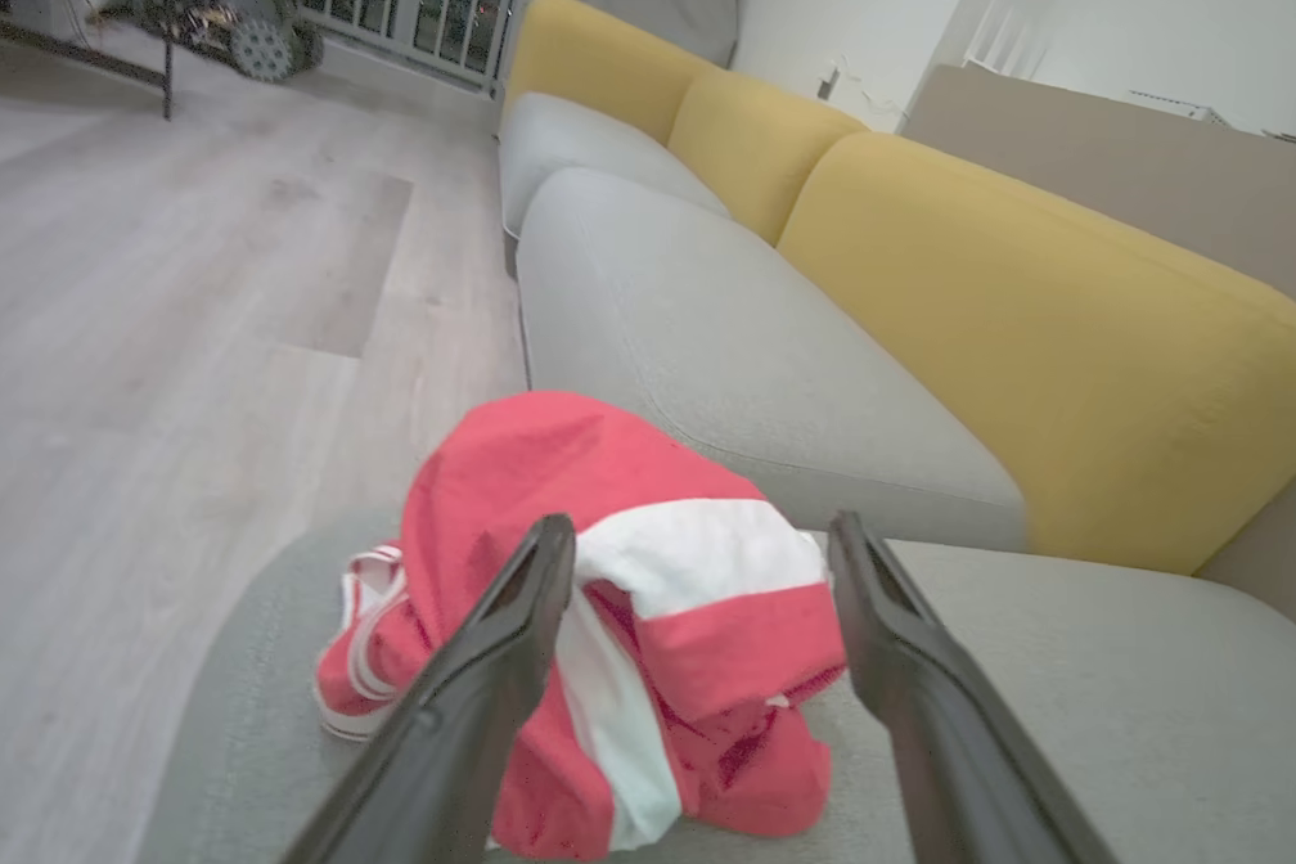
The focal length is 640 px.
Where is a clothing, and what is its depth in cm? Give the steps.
Location: (646, 481)
Endpoints: (403, 513), (825, 801)
Span in pixels = sqrt((825 - 403)^2 + (801 - 513)^2) = 511 px
Actual span ≈ 20.3 cm
Depth = focal length * actual span / span in pixels = 640 * 20.3 / 511 = 25.4 cm
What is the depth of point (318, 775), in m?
0.24
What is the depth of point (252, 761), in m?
0.25
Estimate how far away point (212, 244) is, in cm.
127.0
